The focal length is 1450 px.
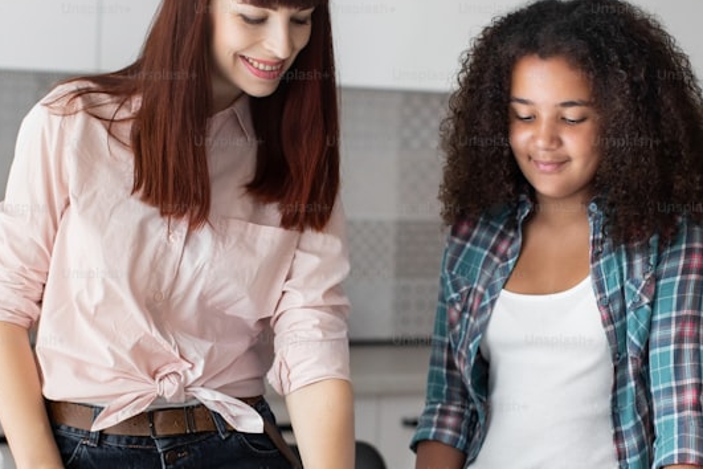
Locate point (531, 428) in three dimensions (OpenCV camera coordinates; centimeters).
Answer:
(23, 25, 187)

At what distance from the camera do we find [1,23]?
2.88 m

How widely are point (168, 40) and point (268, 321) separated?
1.32ft

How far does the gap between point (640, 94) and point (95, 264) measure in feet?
2.36

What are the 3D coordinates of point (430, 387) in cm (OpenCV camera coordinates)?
(11, 21, 197)

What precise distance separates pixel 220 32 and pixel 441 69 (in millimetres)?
1545

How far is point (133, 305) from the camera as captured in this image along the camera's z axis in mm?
1776

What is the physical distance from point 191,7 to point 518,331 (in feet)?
1.94

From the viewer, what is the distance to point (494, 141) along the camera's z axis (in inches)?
76.9

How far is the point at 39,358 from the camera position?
1846 mm

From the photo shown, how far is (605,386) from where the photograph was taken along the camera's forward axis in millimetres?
1852

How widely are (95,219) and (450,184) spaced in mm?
513

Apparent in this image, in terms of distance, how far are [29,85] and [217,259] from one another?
1.58 m

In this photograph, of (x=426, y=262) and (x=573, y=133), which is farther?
(x=426, y=262)

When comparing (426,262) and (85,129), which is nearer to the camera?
(85,129)

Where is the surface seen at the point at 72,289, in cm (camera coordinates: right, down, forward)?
(-35, 7, 178)

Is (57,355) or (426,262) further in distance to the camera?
(426,262)

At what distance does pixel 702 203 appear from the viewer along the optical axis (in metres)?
1.88

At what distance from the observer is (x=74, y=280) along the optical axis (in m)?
1.78

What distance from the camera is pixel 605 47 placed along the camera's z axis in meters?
1.88

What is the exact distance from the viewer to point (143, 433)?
1785mm
